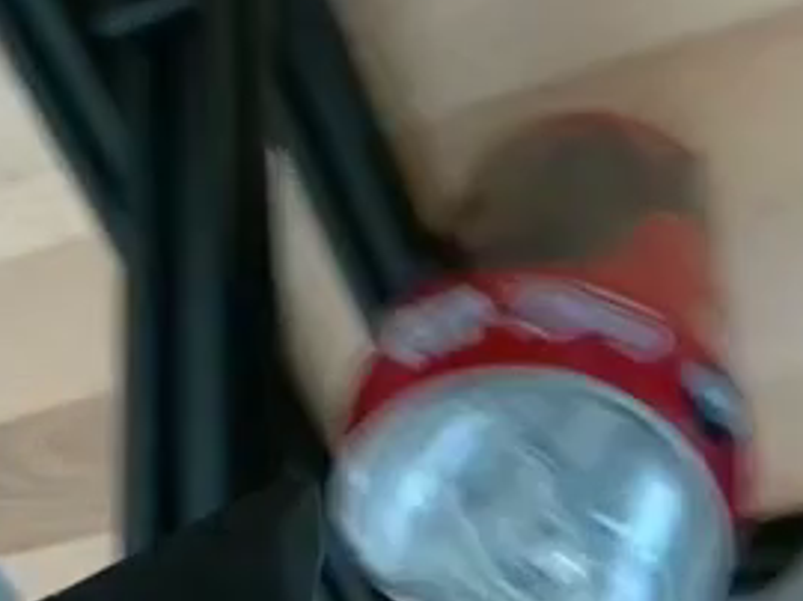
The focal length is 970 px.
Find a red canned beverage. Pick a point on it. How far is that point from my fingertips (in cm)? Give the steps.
Where the fingertips would meet: pixel (636, 517), depth: about 11.0 cm
Red canned beverage: pixel (542, 477), depth: about 13.9 cm
Ahead = object depth - fingertip depth = 13.9 - 11.0 = 2.9 cm
Right of the fingertips: about -1.1 cm
Down from the fingertips: about -0.1 cm
Straight-line distance = sqrt(ahead^2 + right^2 + down^2) = sqrt(2.9^2 + (-1.1)^2 + (-0.1)^2) = 3.1 cm
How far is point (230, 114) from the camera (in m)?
0.164
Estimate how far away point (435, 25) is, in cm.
23.4
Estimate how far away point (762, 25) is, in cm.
22.5
